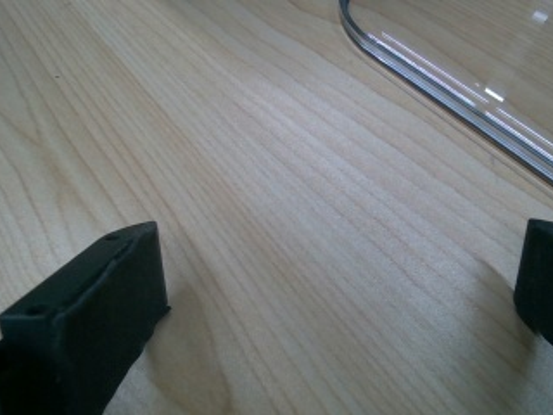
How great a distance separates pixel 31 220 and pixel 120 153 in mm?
31

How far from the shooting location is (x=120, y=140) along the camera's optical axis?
0.125 m

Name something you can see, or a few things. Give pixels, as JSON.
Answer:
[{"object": "clear lid", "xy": [493, 111]}]

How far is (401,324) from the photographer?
0.305 feet

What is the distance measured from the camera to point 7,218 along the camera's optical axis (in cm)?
11.5

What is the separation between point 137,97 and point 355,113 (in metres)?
0.075

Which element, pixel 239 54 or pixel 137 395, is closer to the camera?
pixel 137 395

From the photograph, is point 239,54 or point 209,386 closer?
point 209,386

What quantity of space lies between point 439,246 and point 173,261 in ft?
0.241

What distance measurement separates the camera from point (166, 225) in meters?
0.110

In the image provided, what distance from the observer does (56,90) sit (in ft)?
0.450

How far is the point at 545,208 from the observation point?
104 mm

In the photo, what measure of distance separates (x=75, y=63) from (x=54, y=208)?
0.199 ft

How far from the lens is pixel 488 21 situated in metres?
0.140

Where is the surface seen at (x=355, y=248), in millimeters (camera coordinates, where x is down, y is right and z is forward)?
(11, 22, 103)

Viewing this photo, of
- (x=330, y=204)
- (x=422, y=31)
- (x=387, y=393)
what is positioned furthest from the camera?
(x=422, y=31)

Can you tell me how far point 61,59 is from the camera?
0.473 ft

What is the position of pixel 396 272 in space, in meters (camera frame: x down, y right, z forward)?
(0.017, 0.032, 0.099)
